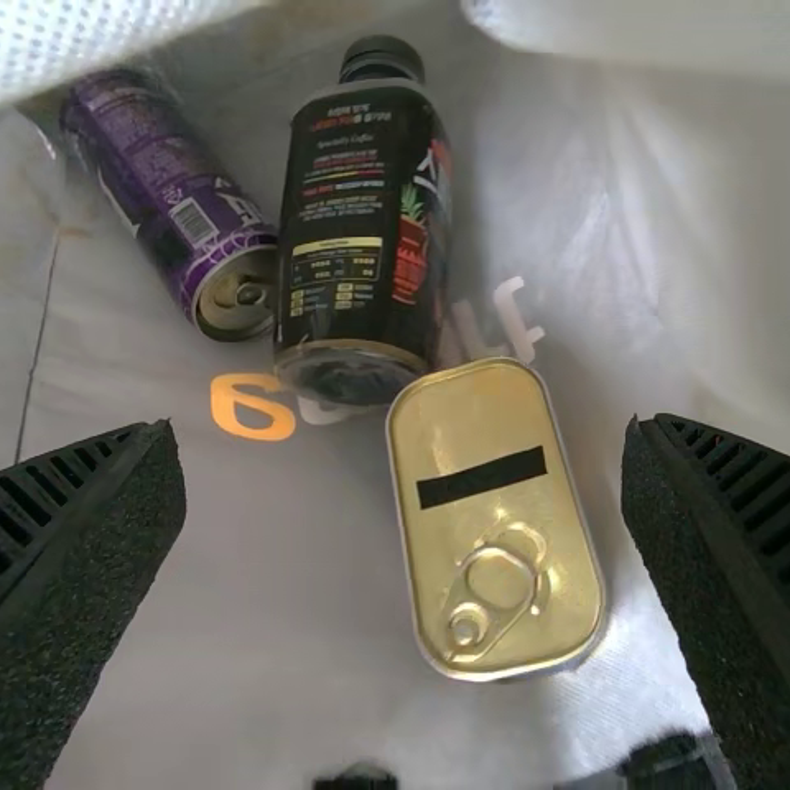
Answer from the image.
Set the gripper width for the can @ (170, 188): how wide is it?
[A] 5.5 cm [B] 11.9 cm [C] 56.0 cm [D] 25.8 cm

A

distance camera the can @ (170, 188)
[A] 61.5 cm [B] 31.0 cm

B

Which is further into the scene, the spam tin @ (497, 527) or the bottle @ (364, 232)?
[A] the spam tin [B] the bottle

B

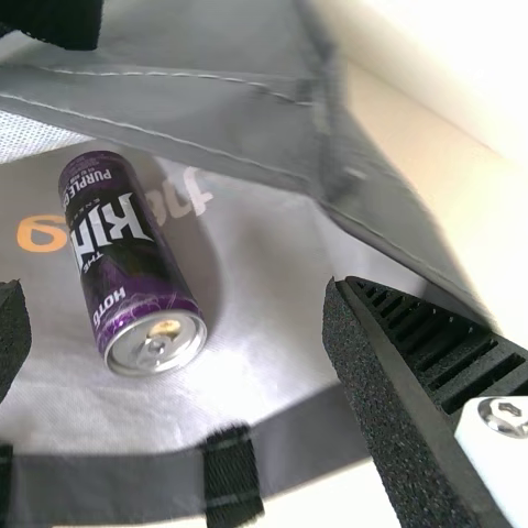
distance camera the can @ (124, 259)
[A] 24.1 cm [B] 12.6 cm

A

